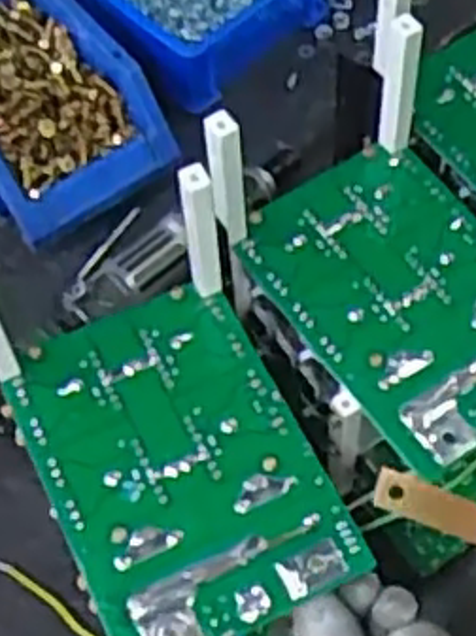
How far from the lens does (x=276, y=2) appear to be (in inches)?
30.36

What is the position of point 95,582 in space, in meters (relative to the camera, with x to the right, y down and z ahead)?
(-0.059, 0.110, 0.462)

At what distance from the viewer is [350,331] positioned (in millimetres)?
513

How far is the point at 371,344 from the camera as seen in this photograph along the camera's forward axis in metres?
0.511

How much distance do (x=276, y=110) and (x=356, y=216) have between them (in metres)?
0.223

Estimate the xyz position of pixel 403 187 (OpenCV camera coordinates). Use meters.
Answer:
(0.084, -0.066, 0.556)

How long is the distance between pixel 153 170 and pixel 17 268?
0.340ft

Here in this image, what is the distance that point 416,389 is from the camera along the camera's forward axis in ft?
1.643

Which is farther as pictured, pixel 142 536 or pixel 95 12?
pixel 95 12

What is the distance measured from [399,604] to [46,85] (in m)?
0.410

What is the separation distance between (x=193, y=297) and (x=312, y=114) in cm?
27.3

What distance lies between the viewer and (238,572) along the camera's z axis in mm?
458

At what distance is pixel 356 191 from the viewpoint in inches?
21.82

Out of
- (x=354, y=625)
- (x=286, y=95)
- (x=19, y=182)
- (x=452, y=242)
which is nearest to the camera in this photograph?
(x=354, y=625)

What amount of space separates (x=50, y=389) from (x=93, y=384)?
0.064 feet

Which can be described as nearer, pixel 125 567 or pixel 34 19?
pixel 125 567

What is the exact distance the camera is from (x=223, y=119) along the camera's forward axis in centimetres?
47.2

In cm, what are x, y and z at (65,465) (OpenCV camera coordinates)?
(-7.5, 6.5, 48.7)

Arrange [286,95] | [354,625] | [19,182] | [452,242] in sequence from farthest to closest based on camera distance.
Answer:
[286,95] → [19,182] → [452,242] → [354,625]

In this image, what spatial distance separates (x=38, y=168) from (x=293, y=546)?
31.8 centimetres

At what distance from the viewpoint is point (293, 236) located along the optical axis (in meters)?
0.544

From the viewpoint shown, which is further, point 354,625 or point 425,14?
point 425,14

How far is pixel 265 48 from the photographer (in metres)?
0.762
